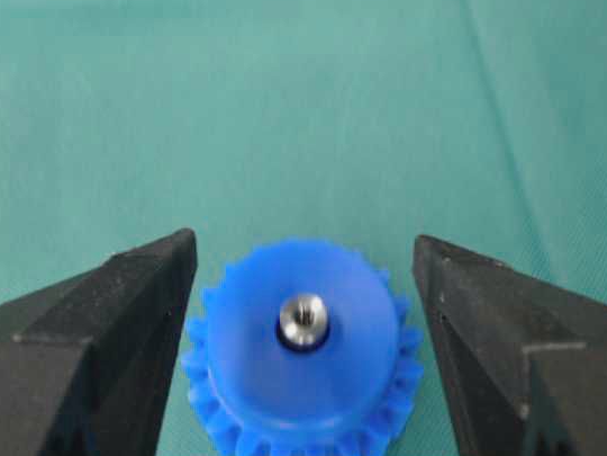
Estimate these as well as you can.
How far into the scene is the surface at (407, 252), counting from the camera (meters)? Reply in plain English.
Looking through the camera, the surface at (407, 252) is about 0.240 m away.
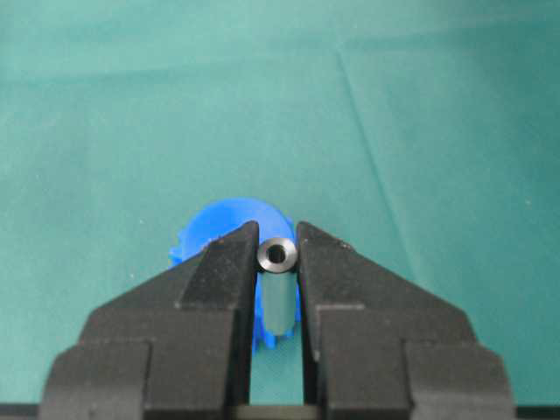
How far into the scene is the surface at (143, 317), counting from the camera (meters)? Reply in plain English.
Looking through the camera, the surface at (143, 317) is about 0.091 m away.
